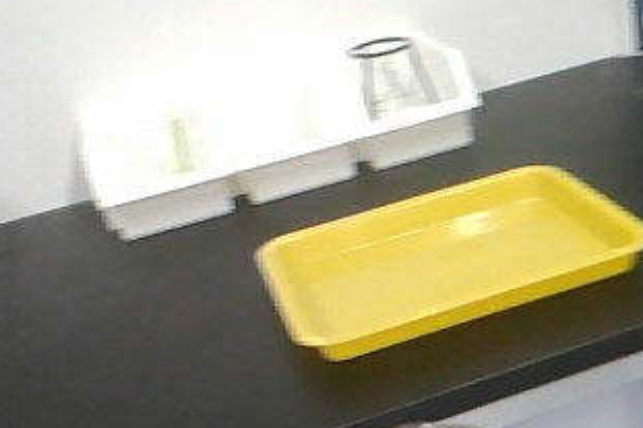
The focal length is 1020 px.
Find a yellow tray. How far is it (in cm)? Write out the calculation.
Location: (379, 278)
Edges: (278, 308), (615, 203)
Size in pixels = sqrt((615 - 278)**2 + (308 - 203)**2) = 353 px
Actual size ~ 33.2 cm
Distance = focal length * actual size / size in pixels = 1020 * 33.2 / 353 = 95.9 cm
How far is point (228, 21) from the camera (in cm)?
133.7
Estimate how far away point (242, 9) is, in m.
1.338
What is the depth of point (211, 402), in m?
0.829
